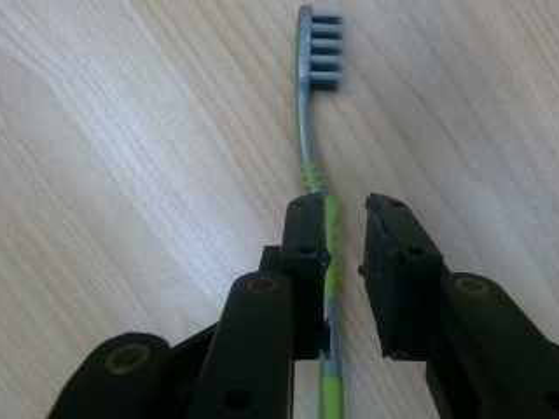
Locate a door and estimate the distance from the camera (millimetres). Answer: No door in this image.
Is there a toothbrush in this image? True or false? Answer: True.
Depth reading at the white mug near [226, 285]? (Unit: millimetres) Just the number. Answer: No white mug in view.
